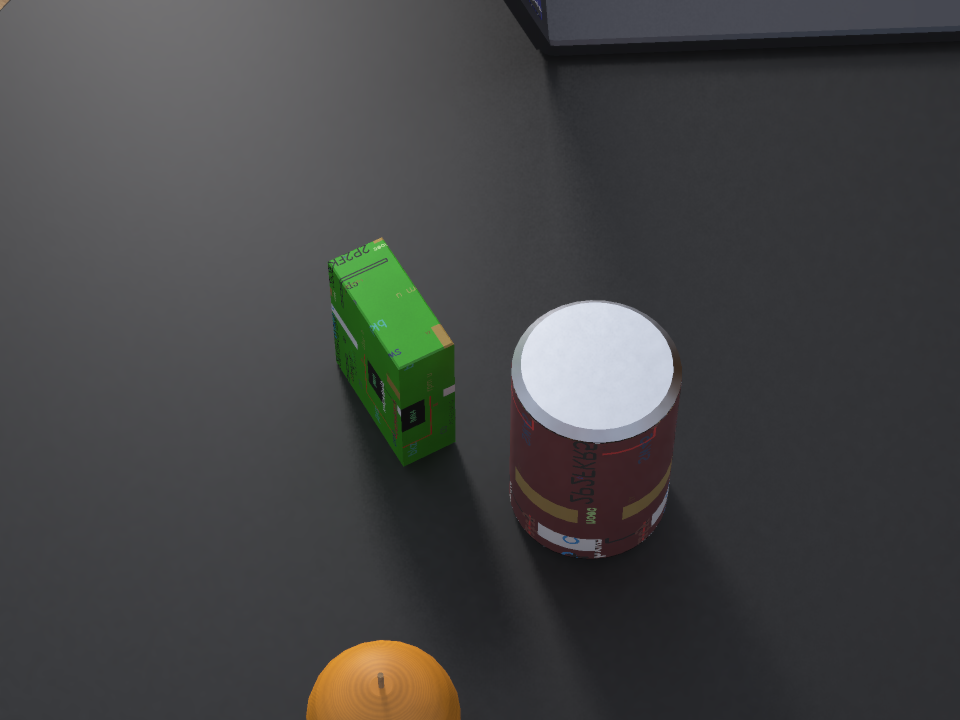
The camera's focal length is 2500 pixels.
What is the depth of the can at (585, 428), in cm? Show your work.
Physical span ~ 7.2 cm
Edges: (510, 427), (675, 431)
Span in pixels = sqrt((675 - 510)**2 + (431 - 427)**2) = 165 px
Depth = focal length * physical span / span in pixels = 2500 * 7.2 / 165 = 109.1 cm
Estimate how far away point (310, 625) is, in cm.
113.2
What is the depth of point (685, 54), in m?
1.320
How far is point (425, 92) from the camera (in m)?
1.305
